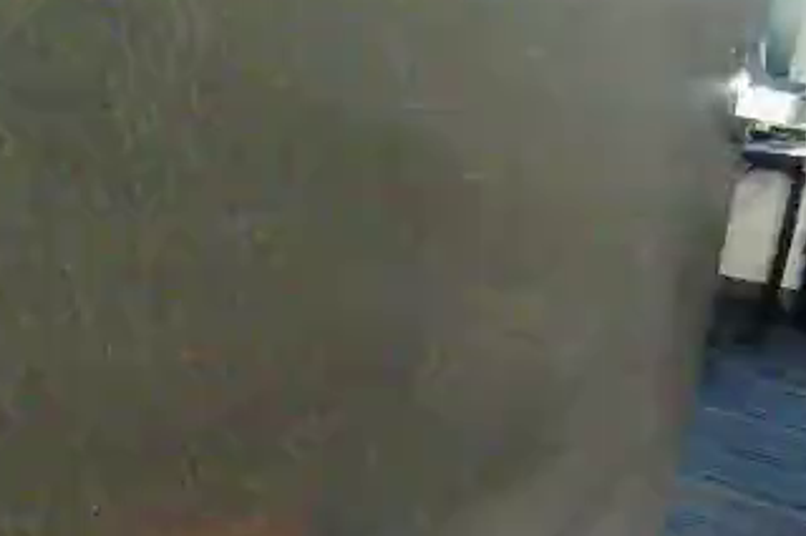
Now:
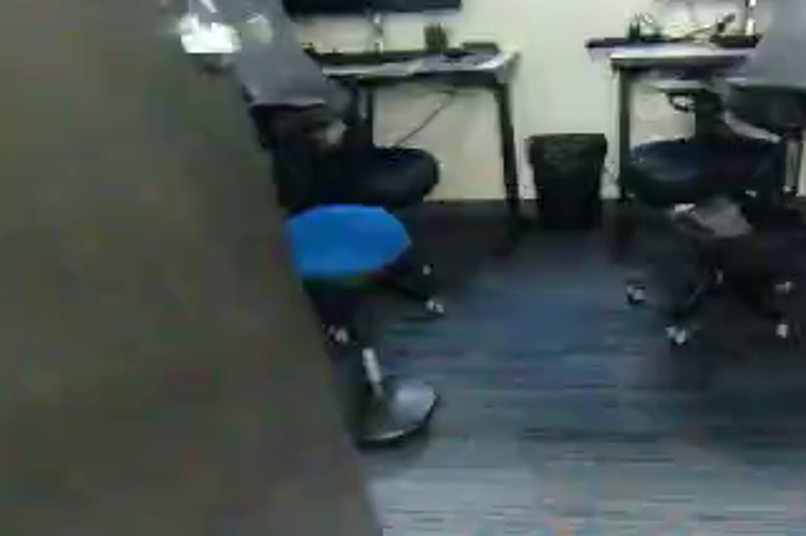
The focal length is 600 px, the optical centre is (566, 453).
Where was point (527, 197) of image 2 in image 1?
[789, 287]
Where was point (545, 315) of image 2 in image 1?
[785, 418]
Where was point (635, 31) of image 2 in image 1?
out of view
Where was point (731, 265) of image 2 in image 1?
out of view
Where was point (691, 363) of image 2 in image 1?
out of view
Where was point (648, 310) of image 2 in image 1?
out of view
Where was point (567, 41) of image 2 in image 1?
out of view
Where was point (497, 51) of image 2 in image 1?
out of view
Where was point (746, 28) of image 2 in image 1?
out of view
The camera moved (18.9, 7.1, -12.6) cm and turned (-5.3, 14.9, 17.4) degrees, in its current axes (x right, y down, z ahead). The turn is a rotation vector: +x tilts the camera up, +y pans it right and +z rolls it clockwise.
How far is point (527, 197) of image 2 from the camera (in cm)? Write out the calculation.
Same point in image 1: (789, 287)
Lens distortion: small
Corrected for the turn = (789, 287) rotated by (5.3, -14.9, -17.4) degrees = (564, 200)
Disparity in x = 564 − 527 = 37 px
Pixels from centre = 564 − 566 = -2 px
Depth = (focal length × move right − pixels from centre × move ahead) / disparity = (600 × 18.9 − (-2) × (-12.6)) / 37 = (11340 − 25.2) / 37 = 11314.8 / 37 = 305.8 cm
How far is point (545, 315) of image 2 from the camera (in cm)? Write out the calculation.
Same point in image 1: (785, 418)
Lens distortion: small
Corrected for the turn = (785, 418) rotated by (5.3, -14.9, -17.4) degrees = (597, 327)
Disparity in x = 597 − 545 = 52 px
Pixels from centre = 597 − 566 = 31 px
Depth = (focal length × move right − pixels from centre × move ahead) / disparity = (600 × 18.9 − 31 × (-12.6)) / 52 = (11340 − (-390.6)) / 52 = 11730.6 / 52 = 225.6 cm
